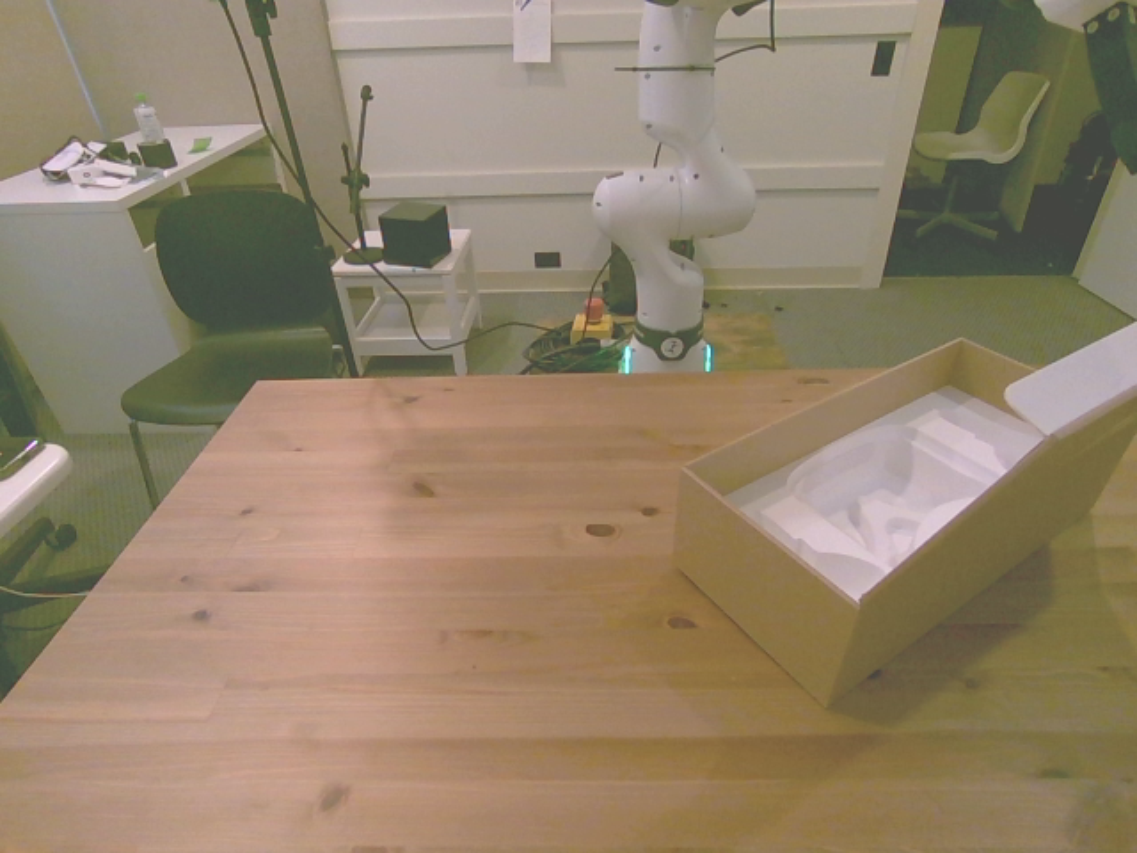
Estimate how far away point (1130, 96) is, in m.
0.438
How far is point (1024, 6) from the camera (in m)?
0.624
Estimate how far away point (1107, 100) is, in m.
0.449
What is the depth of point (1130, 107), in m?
0.439
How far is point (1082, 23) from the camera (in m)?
0.453
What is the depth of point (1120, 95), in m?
0.443
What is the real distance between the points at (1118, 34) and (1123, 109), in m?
0.045
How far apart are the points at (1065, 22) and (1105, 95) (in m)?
0.054
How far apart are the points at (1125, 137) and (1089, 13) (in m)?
0.082
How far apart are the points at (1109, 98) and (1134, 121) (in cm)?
2.3
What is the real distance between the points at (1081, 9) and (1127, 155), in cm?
9.6
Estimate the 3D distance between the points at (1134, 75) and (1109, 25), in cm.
3.6
